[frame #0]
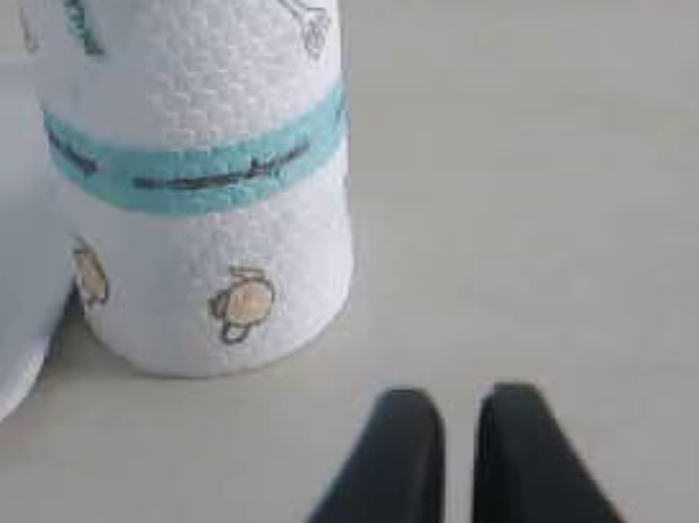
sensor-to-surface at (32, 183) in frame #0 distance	46 cm
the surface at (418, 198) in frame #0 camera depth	44 cm
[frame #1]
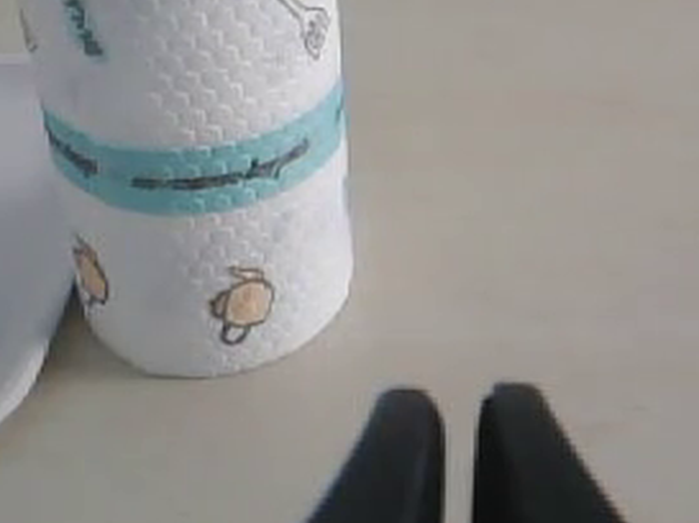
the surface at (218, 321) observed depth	37 cm
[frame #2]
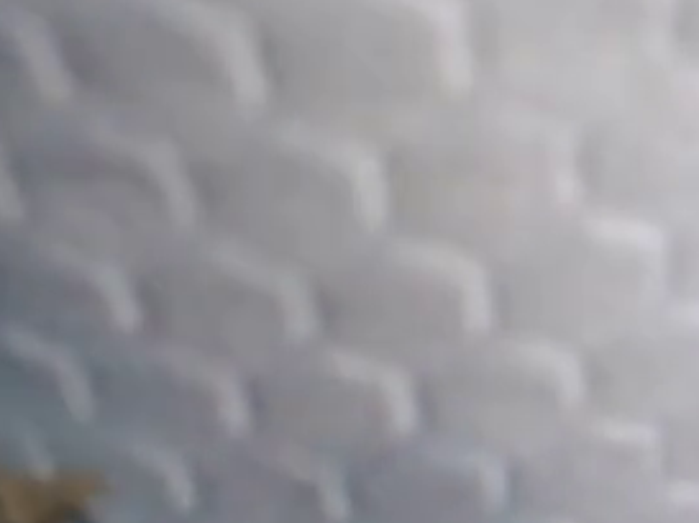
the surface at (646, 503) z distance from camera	6 cm
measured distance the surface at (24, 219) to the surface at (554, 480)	3 cm
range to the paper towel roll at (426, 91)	5 cm
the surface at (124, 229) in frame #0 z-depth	35 cm
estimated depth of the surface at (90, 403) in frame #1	38 cm
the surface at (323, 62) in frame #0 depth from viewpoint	34 cm
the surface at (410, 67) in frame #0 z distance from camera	50 cm
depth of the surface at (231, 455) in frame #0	36 cm
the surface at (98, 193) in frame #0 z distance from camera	35 cm
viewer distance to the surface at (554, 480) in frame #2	6 cm
